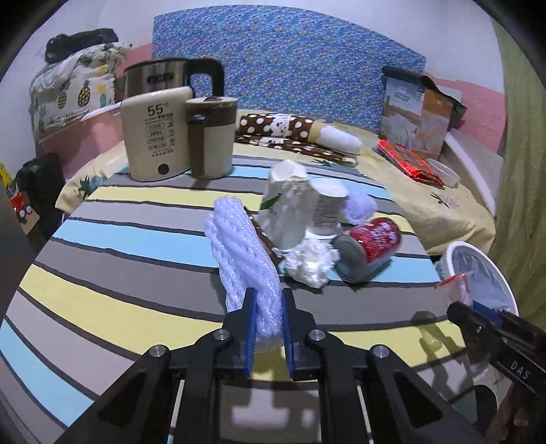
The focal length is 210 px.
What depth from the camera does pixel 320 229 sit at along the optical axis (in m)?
0.256

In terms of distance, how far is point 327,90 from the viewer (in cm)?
110.4

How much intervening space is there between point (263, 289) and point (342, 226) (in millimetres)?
200

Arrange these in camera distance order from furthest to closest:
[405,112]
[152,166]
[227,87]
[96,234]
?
[227,87] → [405,112] → [152,166] → [96,234]

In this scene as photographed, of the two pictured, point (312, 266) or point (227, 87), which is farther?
point (227, 87)

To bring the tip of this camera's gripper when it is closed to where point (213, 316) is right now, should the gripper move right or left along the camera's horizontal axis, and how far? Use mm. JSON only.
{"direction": "left", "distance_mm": 48}

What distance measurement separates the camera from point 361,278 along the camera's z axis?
19.3cm

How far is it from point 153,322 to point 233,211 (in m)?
0.117

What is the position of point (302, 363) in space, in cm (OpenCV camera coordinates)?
(1.1, 4.5, 6.7)

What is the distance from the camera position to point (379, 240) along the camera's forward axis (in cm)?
19.2

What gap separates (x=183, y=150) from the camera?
1.055 feet

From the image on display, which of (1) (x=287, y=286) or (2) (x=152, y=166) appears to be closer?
(1) (x=287, y=286)

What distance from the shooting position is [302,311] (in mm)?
97

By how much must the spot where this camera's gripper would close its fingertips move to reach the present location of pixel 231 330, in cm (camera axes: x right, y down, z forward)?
(-1.7, 0.4, -4.7)

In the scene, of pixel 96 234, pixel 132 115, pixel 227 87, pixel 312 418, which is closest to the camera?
pixel 312 418

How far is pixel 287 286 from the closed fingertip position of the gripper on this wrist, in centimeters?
7.1

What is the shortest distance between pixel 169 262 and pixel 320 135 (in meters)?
0.663

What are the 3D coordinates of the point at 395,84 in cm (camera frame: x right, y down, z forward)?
(79.6, -98.7, 88.9)

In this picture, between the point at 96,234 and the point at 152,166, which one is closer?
the point at 96,234

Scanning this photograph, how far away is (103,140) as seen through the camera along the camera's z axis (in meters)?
0.685

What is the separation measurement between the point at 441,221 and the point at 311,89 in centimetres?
112.0

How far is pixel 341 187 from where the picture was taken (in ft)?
0.793

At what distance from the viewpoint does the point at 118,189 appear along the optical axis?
0.296 meters

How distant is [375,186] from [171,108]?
423mm

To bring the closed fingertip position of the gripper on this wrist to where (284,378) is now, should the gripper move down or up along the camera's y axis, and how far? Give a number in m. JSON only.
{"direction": "down", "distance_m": 0.070}

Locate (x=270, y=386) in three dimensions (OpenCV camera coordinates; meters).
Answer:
(-0.001, 0.108, 0.127)

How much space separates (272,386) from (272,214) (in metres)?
0.164
